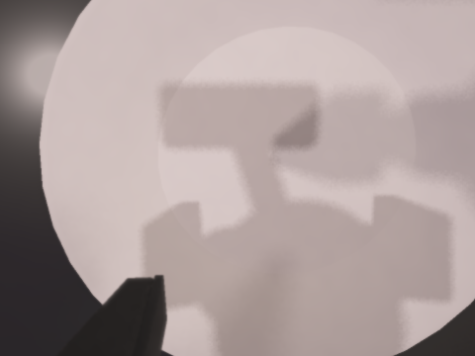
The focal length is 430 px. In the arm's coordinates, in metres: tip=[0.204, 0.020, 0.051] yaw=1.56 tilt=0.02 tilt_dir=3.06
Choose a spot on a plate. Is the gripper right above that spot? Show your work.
Plate: pixel (295, 135)
Where the gripper would land: (278, 164)
Error right in the picture ≈ 0.007 m
Error up in the picture ≈ 0.012 m
Picture right, in the arm's axes = (cos(yaw), sin(yaw)) = (cos(1.56), sin(1.56)) = (0.011, 1.000)
Picture up, in the arm's axes = (-sin(yaw), cos(yaw)) = (-1.000, 0.011)
Move = error right × picture right + error up × picture up = 0.007 × (0.011, 1.000) + 0.012 × (-1.000, 0.011) = (-0.012, 0.007) m
Target = tip + move = (0.204, 0.020) + (-0.012, 0.007) = (0.192, 0.027) m
Length of the move = √((-0.012)² + 0.007²) = 0.014 m
Lined up (within 0.02 m)? 0.014 < 0.02, so yes
